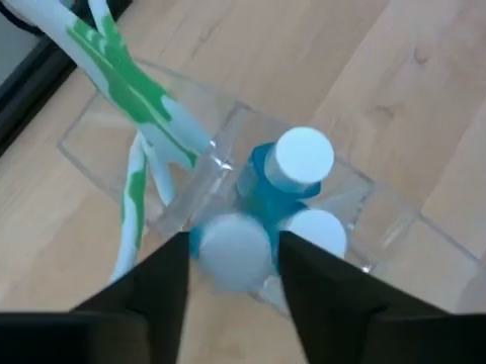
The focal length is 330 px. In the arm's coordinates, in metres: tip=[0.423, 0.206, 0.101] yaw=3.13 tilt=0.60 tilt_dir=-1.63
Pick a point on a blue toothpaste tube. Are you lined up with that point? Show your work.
Blue toothpaste tube: pixel (224, 248)
Spot straight below the gripper: (231, 241)
Gap right in the image ≈ -0.003 m
Gap up in the image ≈ -0.002 m
Image right, in the arm's axes = (cos(yaw), sin(yaw)) = (cos(3.13), sin(3.13)) = (-1.000, 0.012)
Image up, in the arm's axes = (-sin(yaw), cos(yaw)) = (-0.012, -1.000)
Move = gap right × image right + gap up × image up = -0.003 × (-1.000, 0.012) + (-0.002) × (-0.012, -1.000) = (0.003, 0.002) m
New position = tip + move = (0.423, 0.206) + (0.003, 0.002) = (0.426, 0.208) m
Distance to move = √(0.003² + 0.002²) = 0.004 m
Lined up (within 0.02 m)? 0.004 < 0.02, so yes
